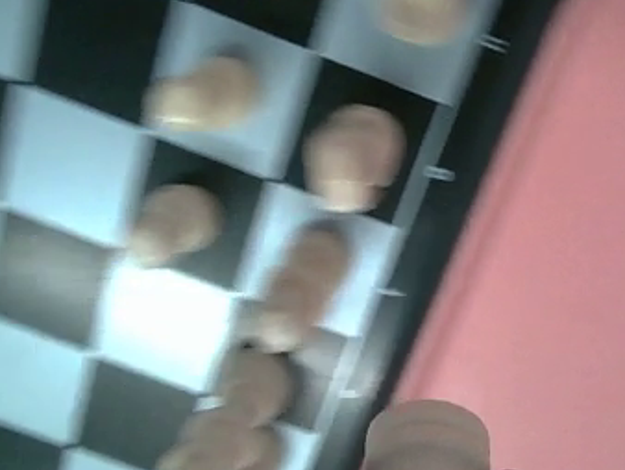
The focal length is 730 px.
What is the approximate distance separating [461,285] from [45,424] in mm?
122

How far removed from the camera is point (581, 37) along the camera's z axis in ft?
0.537

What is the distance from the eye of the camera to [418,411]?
9.4 cm

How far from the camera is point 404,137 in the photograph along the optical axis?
168 millimetres

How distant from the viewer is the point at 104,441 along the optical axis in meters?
0.210

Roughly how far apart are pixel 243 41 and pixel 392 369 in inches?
3.47

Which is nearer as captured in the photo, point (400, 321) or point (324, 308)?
point (324, 308)

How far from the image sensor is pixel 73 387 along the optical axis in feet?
0.678

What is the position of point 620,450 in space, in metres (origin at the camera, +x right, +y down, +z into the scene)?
(0.088, 0.062, 0.195)

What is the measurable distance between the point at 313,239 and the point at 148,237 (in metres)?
0.041

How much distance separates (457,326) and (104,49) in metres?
0.111

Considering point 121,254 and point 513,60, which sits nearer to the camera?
point 513,60

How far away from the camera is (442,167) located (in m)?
0.168

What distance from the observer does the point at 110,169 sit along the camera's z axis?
18.5 cm

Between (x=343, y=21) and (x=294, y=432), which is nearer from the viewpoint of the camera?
(x=343, y=21)

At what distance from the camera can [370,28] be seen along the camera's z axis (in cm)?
16.2

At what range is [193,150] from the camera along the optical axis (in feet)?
0.587

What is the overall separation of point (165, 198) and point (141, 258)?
1.6 cm

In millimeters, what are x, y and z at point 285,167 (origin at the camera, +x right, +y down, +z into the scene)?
(-6, -16, 175)

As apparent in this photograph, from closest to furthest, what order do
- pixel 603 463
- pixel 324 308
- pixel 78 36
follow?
pixel 324 308 → pixel 78 36 → pixel 603 463

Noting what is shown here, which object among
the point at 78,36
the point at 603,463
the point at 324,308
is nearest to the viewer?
the point at 324,308

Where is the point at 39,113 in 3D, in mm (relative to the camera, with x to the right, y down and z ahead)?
(-64, -29, 184)

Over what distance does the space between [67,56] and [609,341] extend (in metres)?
0.153
